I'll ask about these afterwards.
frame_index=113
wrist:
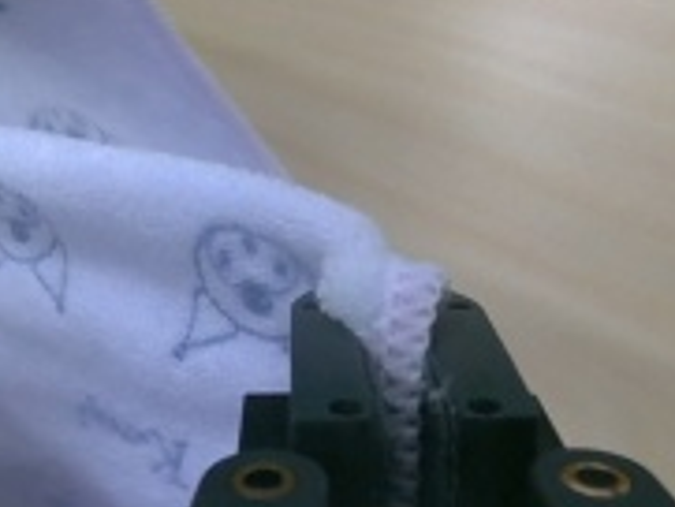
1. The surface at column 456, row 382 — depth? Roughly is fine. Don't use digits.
eight centimetres
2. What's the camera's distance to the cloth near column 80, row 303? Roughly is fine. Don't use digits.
fifteen centimetres
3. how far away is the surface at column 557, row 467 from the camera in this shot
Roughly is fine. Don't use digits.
seven centimetres
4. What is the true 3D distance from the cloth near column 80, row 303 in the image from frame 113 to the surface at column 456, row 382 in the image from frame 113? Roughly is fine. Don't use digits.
nine centimetres
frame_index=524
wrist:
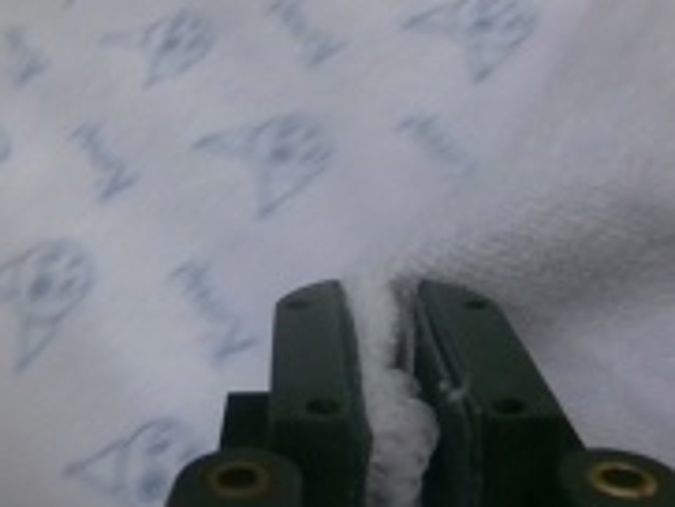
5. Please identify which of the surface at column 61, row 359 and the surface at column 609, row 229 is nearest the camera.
the surface at column 609, row 229
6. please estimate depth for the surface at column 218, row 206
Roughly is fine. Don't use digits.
eighteen centimetres
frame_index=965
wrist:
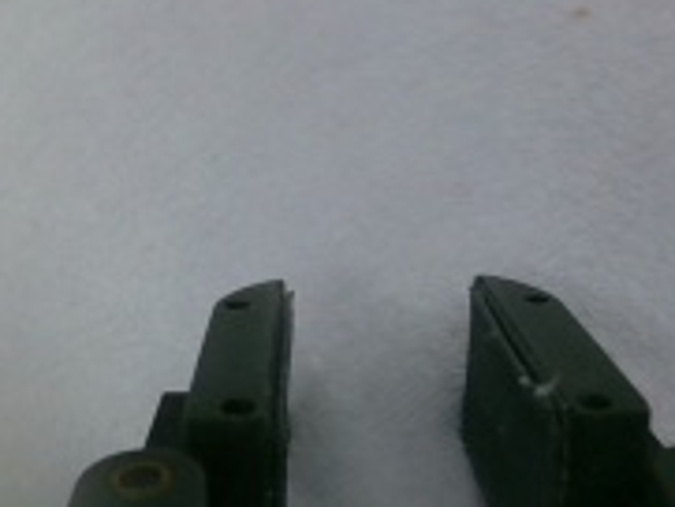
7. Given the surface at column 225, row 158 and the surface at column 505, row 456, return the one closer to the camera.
the surface at column 505, row 456
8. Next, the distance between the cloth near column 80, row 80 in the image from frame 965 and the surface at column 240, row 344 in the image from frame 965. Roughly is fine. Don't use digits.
eleven centimetres
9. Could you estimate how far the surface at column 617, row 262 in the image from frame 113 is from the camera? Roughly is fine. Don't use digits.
twenty-five centimetres
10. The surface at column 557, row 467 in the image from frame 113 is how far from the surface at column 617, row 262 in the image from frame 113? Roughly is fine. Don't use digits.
nineteen centimetres
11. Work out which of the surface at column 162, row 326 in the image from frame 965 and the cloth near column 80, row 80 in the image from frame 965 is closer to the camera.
the surface at column 162, row 326 in the image from frame 965
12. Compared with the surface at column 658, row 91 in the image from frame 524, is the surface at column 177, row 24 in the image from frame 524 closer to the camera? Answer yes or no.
no
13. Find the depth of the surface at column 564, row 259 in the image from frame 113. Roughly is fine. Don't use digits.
twenty-five centimetres
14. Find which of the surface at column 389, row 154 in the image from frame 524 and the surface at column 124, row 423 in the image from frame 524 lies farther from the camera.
the surface at column 389, row 154 in the image from frame 524
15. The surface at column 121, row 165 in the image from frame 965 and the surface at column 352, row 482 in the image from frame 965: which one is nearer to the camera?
the surface at column 352, row 482 in the image from frame 965
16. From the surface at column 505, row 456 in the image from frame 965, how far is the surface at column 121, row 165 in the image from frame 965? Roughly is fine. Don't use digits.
eleven centimetres
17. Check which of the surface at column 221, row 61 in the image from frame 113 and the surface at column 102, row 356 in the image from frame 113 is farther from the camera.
the surface at column 221, row 61 in the image from frame 113
